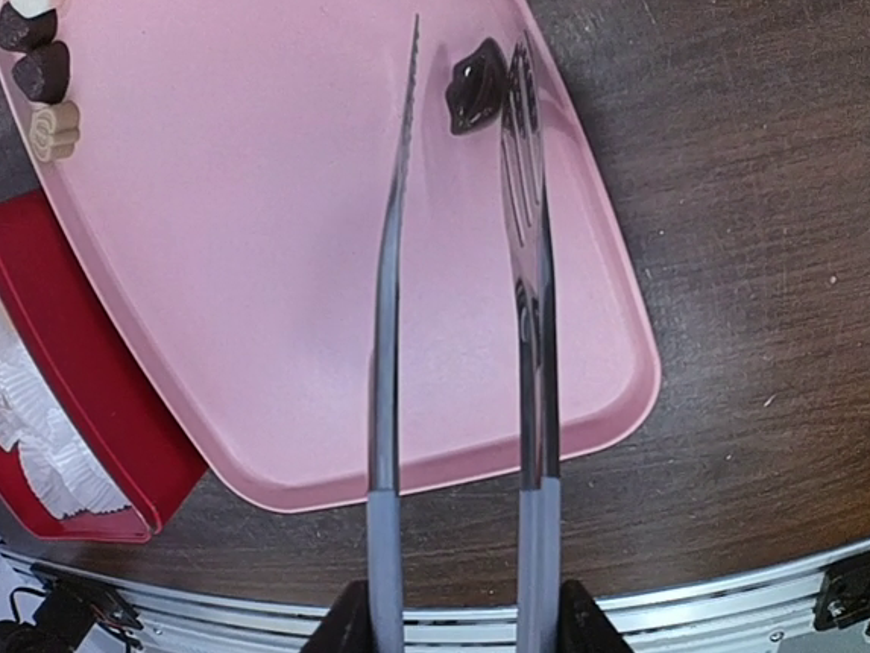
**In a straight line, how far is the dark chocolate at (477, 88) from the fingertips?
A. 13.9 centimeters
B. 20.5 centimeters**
A

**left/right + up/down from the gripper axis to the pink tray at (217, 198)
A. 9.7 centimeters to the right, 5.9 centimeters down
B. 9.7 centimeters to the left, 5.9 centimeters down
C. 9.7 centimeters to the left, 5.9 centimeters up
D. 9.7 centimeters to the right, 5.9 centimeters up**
C

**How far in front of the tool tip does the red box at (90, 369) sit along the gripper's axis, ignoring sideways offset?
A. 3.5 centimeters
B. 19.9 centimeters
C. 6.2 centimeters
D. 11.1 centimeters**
D

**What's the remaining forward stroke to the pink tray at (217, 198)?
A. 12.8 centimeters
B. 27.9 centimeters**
A

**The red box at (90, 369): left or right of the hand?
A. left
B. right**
A

